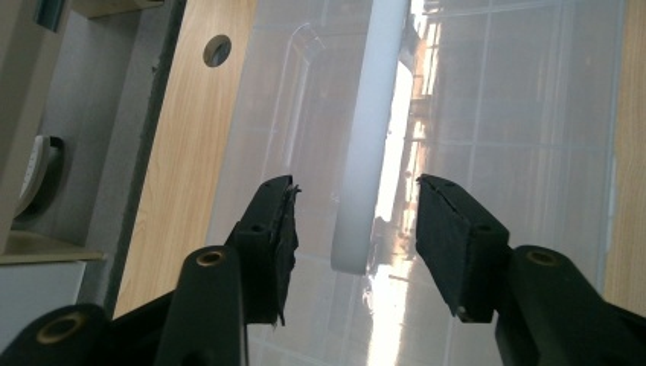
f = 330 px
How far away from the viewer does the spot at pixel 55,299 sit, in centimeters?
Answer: around 122.5 cm
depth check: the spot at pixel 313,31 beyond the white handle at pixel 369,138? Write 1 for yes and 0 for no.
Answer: 1
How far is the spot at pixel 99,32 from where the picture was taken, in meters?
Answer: around 1.671 m
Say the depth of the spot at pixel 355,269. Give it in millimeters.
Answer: around 106 mm
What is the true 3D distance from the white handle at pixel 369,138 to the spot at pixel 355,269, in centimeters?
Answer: around 4.3 cm
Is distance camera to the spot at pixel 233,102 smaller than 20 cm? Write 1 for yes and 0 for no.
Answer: 0
